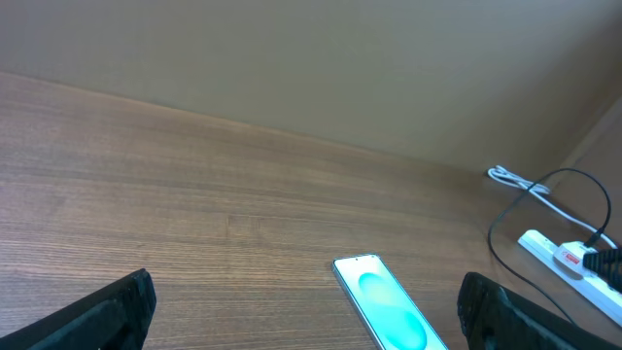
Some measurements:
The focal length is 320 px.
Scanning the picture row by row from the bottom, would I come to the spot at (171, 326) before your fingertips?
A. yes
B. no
A
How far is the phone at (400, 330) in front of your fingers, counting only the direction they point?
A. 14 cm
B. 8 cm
A
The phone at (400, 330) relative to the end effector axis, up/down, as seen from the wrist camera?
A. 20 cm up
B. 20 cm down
B
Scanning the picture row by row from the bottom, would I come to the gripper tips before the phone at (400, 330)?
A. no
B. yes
A
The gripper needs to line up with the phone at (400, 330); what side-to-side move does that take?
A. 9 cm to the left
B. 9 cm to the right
B
